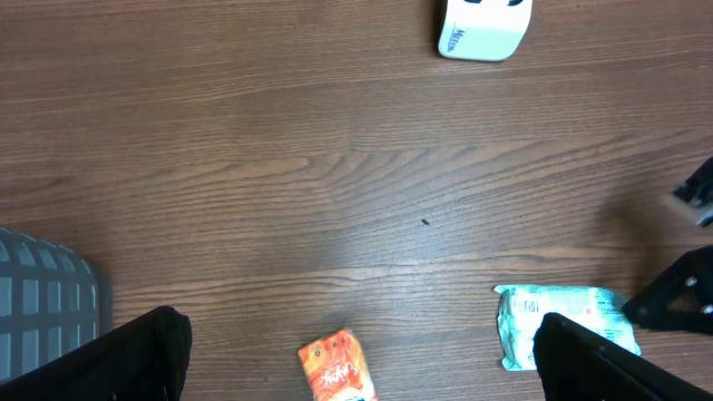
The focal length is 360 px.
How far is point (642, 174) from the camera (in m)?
0.40
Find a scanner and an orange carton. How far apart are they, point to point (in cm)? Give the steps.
Scanner: pixel (481, 28), depth ≈ 38.4 cm
Orange carton: pixel (335, 365), depth ≈ 32.0 cm
Offset across the image ≈ 36.4 cm
Depth offset = 38.4 - 32.0 = 6.4 cm
Straight-line distance = √(offset across the image² + depth offset²) = √(36.4² + 6.4²) = 37.0 cm
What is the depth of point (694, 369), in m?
0.35
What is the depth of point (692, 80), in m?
0.43
